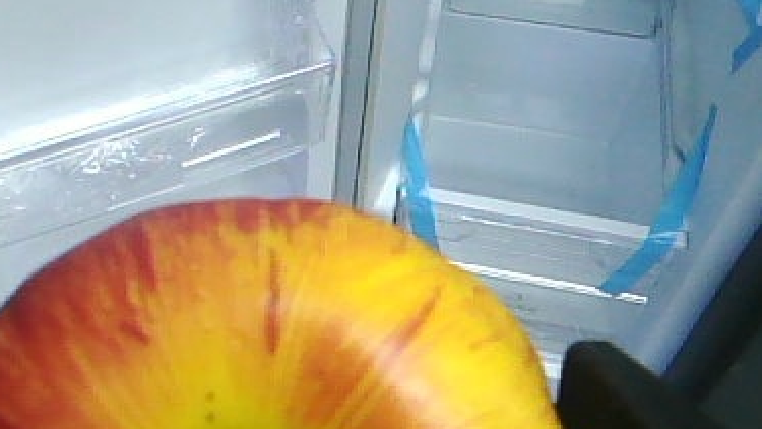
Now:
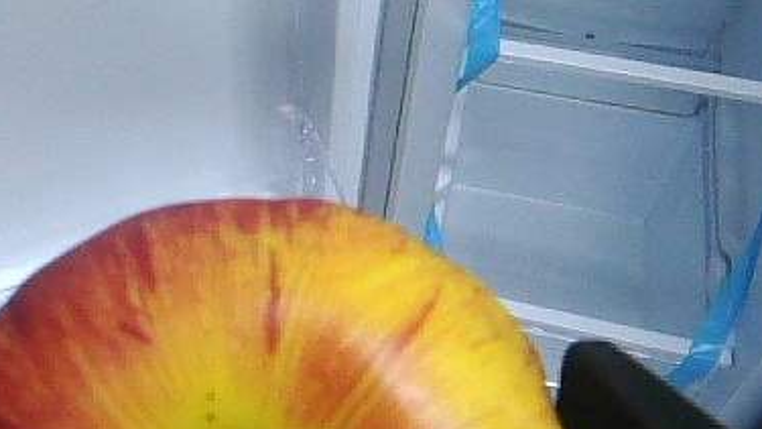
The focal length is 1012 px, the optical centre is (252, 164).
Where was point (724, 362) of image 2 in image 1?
[679, 245]
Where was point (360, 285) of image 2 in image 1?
moved
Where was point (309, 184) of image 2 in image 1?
[298, 49]
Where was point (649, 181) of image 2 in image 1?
[611, 101]
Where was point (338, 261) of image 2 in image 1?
moved
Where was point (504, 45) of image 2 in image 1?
out of view
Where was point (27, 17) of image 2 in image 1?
out of view
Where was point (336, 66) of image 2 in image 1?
out of view
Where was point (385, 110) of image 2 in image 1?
out of view
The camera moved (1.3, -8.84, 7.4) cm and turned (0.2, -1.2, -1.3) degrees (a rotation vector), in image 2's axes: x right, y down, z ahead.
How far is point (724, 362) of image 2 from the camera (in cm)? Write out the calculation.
Match in image 1: (679, 245)
Lens distortion: small
Corrected for the turn = (679, 245) rotated by (-0.2, 1.2, 1.3) degrees = (702, 259)
Disparity in y = 259 - 362 = -103 px
Pixels from centre = 259 - 164 = 95 px
Depth = (focal length × move down - pixels from centre × move ahead) / disparity = (1012 × (-8.84) - 95 × 7.4) / (-103) = (-8946.08 - 703) / (-103) = -9649.08 / (-103) = 93.7 cm
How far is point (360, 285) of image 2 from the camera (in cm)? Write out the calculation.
Match in image 1: it moved, so can't triangulate
Estimated depth ≈ 9.6 cm
